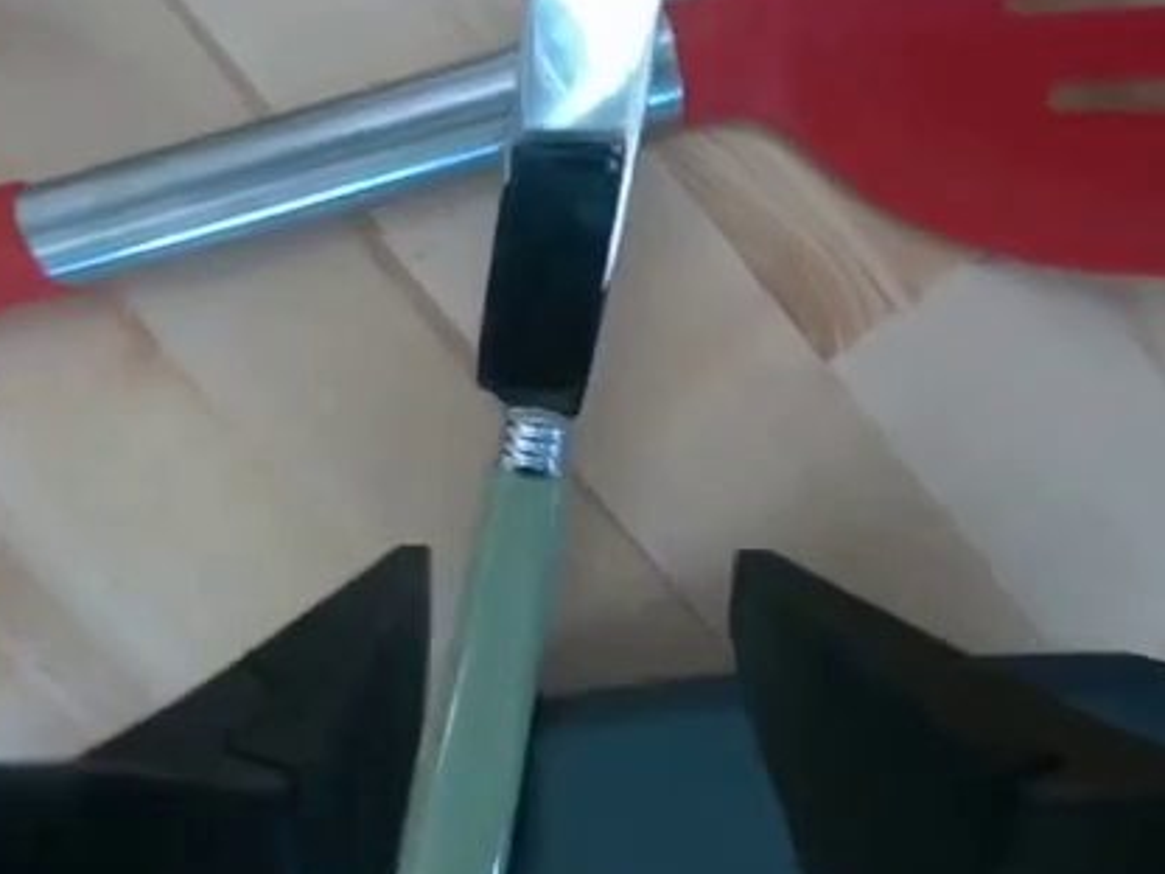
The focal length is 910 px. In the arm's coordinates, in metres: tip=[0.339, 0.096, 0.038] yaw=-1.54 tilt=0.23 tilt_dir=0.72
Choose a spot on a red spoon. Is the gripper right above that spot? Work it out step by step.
Red spoon: at (947, 77)
Spot straight below the gripper: (604, 483)
Gap right in the picture ≈ 0.048 m
Gap up in the picture ≈ 0.065 m
Picture right, in the arm's axes = (cos(yaw), sin(yaw)) = (cos(-1.54), sin(-1.54)) = (0.031, -1.000)
Picture up, in the arm's axes = (-sin(yaw), cos(yaw)) = (1.000, 0.031)
Move = gap right × picture right + gap up × picture up = 0.048 × (0.031, -1.000) + 0.065 × (1.000, 0.031) = (0.066, -0.046) m
Goal = tip + move = (0.339, 0.096) + (0.066, -0.046) = (0.405, 0.050) m
Length of the move = √(0.066² + (-0.046)²) = 0.080 m
Lined up (within 0.02 m)? 0.080 ≥ 0.02, so no
